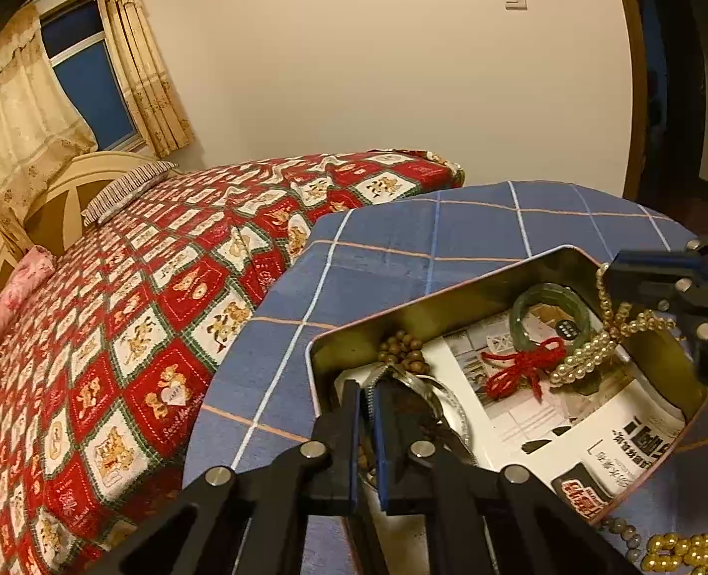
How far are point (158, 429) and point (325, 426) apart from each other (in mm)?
225

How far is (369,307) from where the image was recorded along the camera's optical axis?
0.24 meters

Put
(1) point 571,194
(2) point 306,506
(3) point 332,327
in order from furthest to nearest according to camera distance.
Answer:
(1) point 571,194 > (3) point 332,327 > (2) point 306,506

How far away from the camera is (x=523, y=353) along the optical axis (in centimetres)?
16.5

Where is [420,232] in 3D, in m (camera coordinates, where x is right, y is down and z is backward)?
(0.065, -0.054, -0.293)

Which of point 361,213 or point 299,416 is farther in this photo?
point 361,213

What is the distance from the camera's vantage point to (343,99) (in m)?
1.43

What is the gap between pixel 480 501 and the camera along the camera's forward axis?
0.185 feet

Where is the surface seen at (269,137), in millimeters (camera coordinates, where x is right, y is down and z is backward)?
(-609, -1087, -1955)

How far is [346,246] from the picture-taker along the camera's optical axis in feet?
0.94

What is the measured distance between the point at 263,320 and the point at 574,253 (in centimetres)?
25.3

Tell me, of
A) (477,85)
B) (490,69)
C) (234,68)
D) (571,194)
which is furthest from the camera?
(234,68)

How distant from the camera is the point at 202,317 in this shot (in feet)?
0.98

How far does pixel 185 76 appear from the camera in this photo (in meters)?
1.56

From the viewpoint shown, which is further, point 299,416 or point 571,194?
point 571,194

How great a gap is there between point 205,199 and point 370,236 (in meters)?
0.58

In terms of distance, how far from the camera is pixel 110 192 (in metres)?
1.27

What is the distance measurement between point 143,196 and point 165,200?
1.987 feet

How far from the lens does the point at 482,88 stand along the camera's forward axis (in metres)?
1.00

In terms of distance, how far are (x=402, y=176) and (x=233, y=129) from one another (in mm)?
2167

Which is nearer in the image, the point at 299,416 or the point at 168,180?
the point at 299,416

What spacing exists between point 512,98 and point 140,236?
1389mm

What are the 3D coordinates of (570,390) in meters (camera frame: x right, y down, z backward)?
(0.134, 0.062, -0.147)
